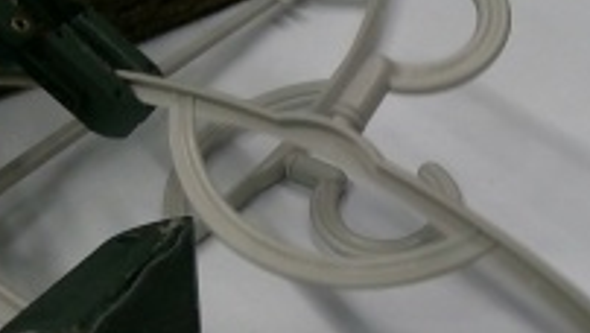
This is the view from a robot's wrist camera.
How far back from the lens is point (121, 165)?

32.9 centimeters

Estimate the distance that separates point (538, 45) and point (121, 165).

23.4 centimeters

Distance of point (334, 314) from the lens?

23.9 centimeters

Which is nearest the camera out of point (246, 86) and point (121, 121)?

Point (121, 121)

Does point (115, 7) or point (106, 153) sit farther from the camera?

Point (115, 7)

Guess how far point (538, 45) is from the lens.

34.9 centimeters

